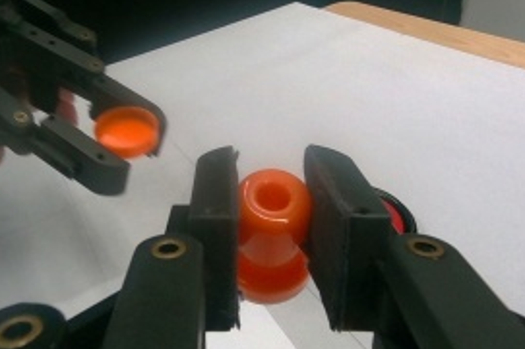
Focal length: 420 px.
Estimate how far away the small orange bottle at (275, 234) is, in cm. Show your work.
Actual size: about 3.0 cm
Endpoints: (275, 169), (275, 301)
Size in the image = 301 - 169 = 132 px
Distance from the camera = focal length * actual size / size in the image = 420 * 3.0 / 132 = 9.5 cm
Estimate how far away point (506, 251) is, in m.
0.225
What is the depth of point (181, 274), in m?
0.064
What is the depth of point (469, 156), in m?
0.292
